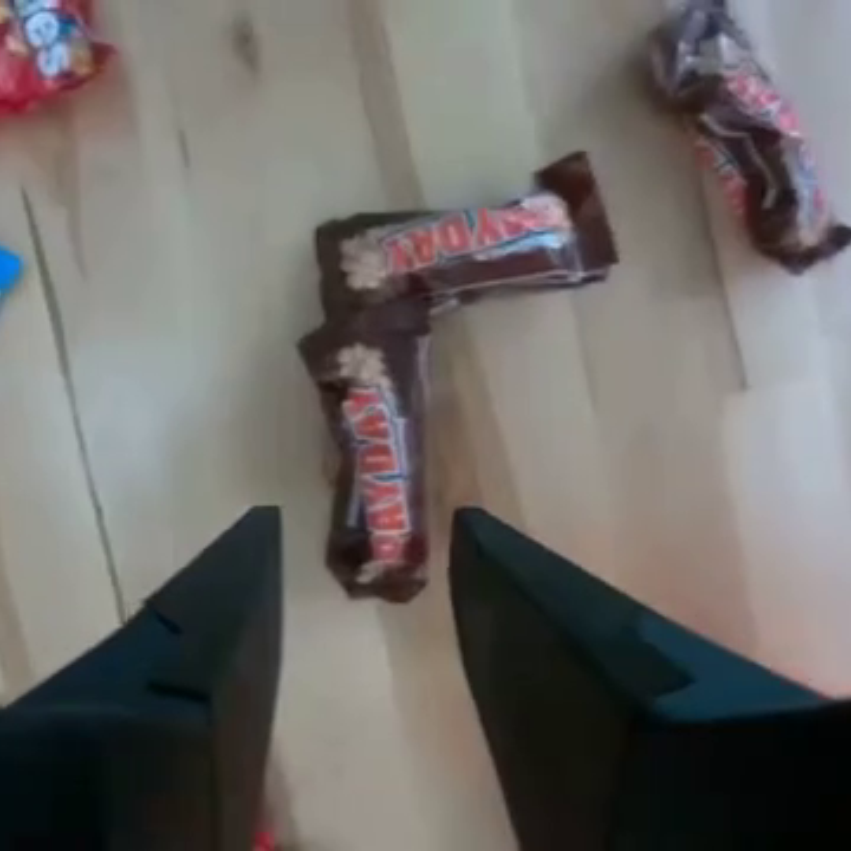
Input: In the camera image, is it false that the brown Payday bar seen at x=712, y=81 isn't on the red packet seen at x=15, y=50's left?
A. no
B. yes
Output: A. no
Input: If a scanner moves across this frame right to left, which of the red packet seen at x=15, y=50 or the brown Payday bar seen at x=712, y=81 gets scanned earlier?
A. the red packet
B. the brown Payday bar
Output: B. the brown Payday bar
